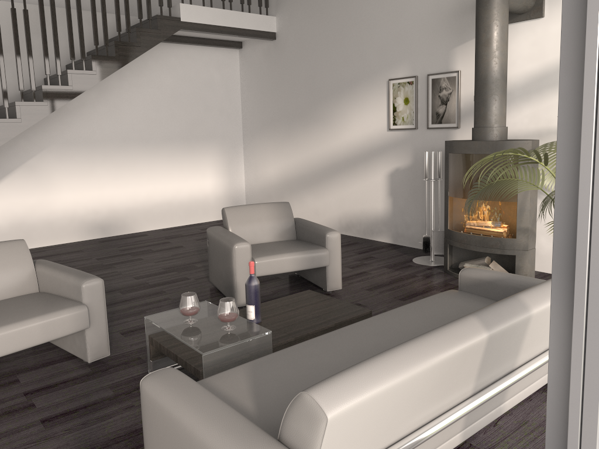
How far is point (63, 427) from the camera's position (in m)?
2.47

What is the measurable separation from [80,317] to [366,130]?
4235 mm

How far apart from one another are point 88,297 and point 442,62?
13.5ft

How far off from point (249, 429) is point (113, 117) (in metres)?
6.38

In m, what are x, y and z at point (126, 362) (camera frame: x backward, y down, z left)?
(-3.16, 0.97, 1.05)

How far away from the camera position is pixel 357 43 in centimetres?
628

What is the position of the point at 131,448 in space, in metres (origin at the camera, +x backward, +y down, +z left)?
(-2.29, 1.08, 0.74)

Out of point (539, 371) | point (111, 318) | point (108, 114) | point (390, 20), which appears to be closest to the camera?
point (539, 371)

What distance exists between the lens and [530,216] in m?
4.26

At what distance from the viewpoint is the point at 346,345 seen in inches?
90.5

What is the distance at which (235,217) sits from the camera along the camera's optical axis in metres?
4.61

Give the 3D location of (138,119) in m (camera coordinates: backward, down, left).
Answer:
(-7.30, -1.20, 2.27)

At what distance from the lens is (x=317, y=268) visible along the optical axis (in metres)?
4.46

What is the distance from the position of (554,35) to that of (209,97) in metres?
5.01

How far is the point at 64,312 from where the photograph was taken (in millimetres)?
2903

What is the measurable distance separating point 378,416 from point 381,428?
0.22ft

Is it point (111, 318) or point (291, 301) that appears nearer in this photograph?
point (291, 301)

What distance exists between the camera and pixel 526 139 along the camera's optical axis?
4419 millimetres

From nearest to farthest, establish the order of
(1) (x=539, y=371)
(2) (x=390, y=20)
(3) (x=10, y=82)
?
(1) (x=539, y=371), (2) (x=390, y=20), (3) (x=10, y=82)

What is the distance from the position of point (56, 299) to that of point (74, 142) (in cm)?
418

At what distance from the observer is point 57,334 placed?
287 cm

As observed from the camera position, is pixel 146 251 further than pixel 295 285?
Yes

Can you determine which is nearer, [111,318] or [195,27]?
[111,318]
